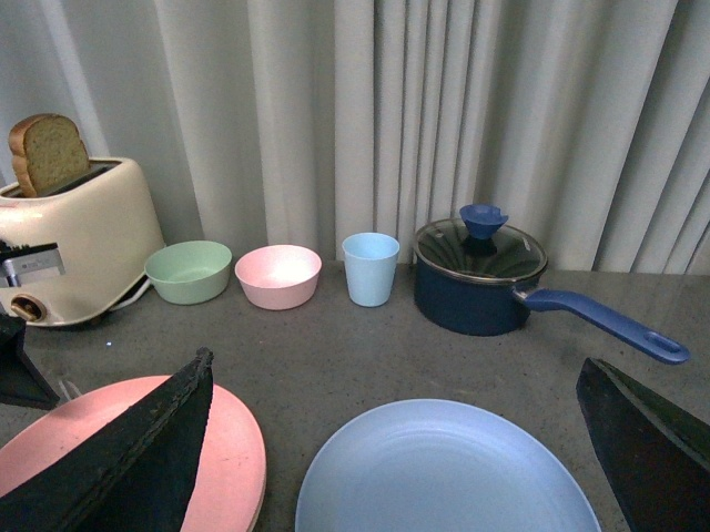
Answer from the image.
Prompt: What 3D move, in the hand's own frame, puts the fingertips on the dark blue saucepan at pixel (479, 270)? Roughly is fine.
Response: Right: 5 inches, then down: 7 inches, then forward: 15 inches

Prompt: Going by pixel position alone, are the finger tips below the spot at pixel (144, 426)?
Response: No

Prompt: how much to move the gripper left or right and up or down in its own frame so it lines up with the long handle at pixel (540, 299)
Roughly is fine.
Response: Right: 8 inches, then down: 8 inches

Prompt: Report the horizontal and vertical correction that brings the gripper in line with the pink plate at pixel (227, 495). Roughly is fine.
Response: Left: 4 inches, then down: 10 inches

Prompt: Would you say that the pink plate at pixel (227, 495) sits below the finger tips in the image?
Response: Yes

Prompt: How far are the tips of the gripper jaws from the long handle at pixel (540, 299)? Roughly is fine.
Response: Around 17 inches

